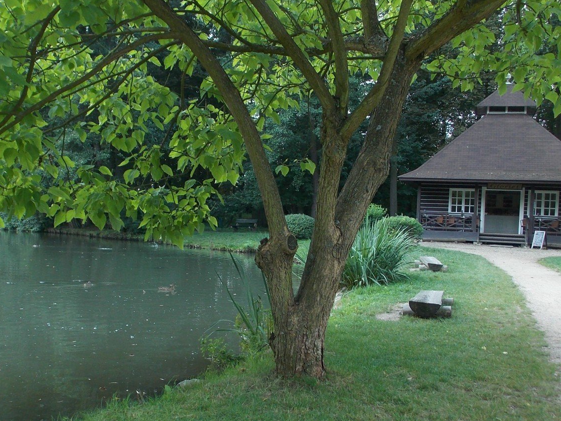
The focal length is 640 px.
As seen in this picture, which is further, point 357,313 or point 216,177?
point 357,313

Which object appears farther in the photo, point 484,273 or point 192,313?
point 484,273

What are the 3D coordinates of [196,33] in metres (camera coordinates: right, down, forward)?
(-0.76, -1.59, 5.92)

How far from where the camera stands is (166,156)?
270 inches

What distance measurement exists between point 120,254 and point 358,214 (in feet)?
66.8

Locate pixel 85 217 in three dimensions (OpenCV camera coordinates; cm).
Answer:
(-166, 7, 546)

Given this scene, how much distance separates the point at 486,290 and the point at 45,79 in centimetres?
936

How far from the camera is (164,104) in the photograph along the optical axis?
6.10m

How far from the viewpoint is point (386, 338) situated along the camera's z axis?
26.0 feet

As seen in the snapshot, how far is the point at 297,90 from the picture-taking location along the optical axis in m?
7.19

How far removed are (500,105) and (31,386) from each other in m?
25.5

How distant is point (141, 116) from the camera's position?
6293 millimetres

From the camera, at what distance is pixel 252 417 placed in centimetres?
498

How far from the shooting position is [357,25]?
8.40 metres

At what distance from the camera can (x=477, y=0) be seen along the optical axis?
505cm

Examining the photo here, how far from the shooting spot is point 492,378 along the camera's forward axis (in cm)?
623

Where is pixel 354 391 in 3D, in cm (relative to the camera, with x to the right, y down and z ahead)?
(66, 160, 556)

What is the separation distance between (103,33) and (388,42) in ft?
8.64

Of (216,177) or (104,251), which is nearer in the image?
(216,177)

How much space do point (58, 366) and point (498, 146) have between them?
2261 cm

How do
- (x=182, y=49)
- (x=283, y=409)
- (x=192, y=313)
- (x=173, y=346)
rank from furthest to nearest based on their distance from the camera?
(x=192, y=313)
(x=173, y=346)
(x=182, y=49)
(x=283, y=409)

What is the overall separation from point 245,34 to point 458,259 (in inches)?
515

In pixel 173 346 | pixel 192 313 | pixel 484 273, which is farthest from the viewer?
pixel 484 273
